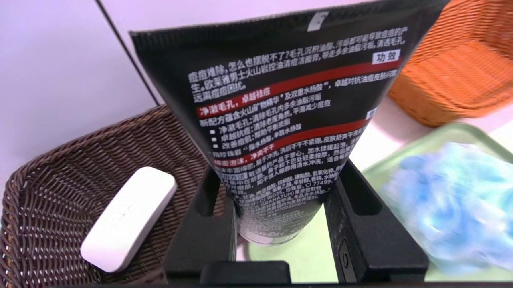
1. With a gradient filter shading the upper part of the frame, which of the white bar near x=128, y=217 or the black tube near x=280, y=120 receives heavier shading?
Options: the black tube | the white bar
the black tube
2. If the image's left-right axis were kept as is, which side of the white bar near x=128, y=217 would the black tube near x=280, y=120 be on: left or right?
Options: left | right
right
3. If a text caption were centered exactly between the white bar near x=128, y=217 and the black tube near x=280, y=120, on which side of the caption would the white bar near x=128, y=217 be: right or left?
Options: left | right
left
